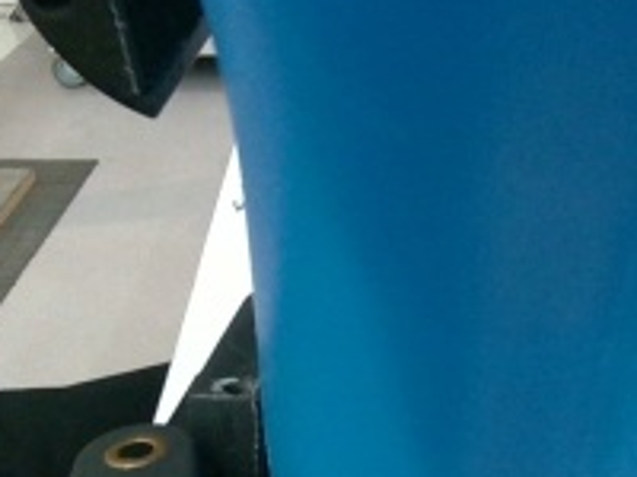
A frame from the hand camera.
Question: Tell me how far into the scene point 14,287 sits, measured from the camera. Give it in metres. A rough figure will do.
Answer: 1.4 metres

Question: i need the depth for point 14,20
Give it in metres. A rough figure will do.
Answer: 2.7 metres

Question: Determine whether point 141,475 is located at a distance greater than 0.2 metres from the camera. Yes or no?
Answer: no

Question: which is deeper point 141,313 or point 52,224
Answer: point 52,224

